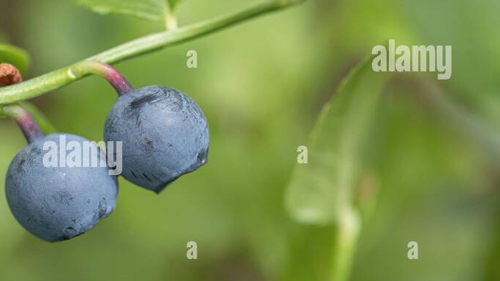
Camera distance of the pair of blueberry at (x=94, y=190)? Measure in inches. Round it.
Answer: 4
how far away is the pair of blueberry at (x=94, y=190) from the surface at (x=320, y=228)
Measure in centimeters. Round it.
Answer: 4
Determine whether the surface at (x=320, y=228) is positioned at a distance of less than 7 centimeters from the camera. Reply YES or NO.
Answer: NO.
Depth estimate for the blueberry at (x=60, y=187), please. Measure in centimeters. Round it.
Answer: 9
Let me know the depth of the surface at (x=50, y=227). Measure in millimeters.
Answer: 96
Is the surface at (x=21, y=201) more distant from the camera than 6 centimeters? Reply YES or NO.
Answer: YES.
